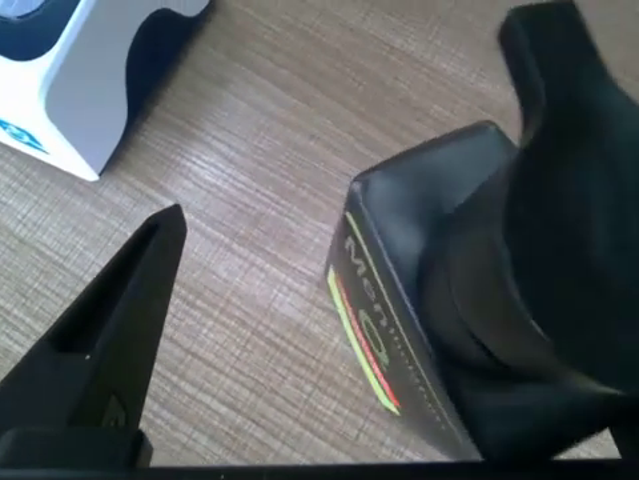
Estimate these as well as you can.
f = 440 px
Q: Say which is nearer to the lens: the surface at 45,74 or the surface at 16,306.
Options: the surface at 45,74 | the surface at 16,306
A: the surface at 45,74
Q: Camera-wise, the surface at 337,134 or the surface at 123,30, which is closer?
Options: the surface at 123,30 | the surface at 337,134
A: the surface at 123,30
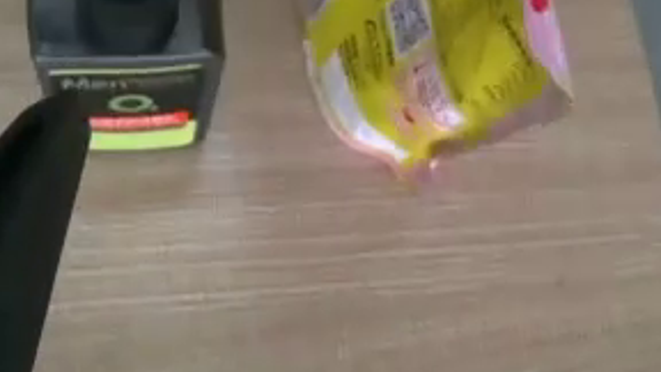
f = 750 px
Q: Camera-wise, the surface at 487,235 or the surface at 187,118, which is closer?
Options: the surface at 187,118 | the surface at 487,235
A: the surface at 187,118
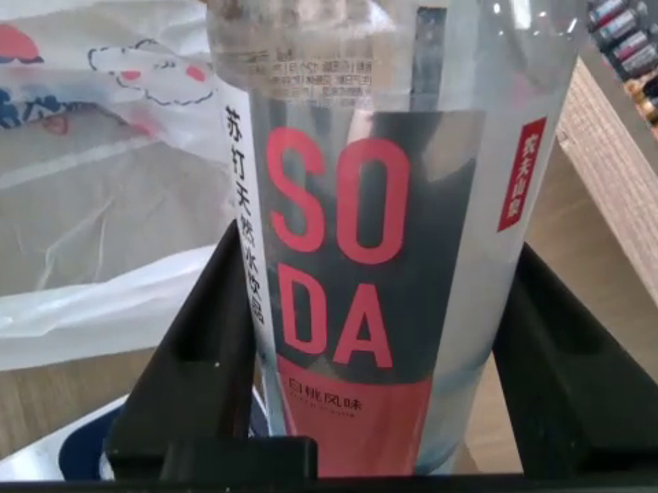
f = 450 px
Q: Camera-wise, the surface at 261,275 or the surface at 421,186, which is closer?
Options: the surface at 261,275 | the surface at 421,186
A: the surface at 421,186
